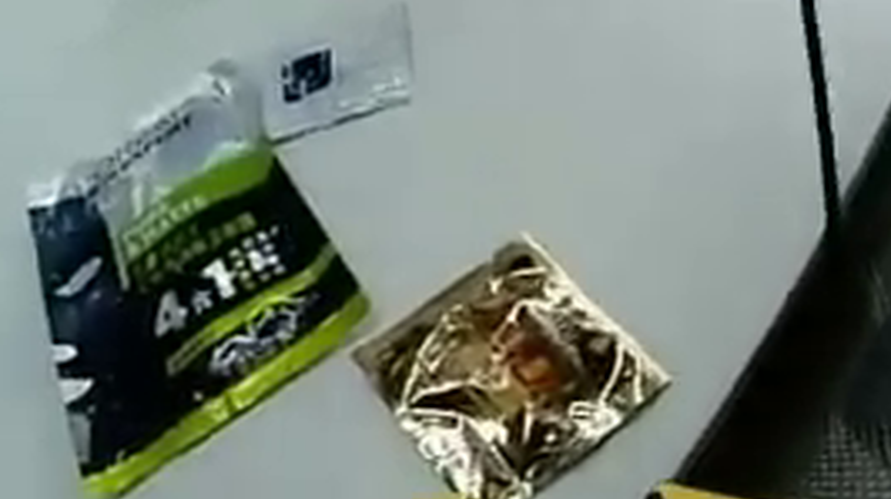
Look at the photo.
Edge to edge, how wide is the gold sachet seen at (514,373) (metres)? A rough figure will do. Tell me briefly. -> Side to side, the width of the gold sachet seen at (514,373) is about 0.06 m.
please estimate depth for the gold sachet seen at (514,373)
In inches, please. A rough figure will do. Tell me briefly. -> The gold sachet seen at (514,373) appears at a camera distance of 7 in.
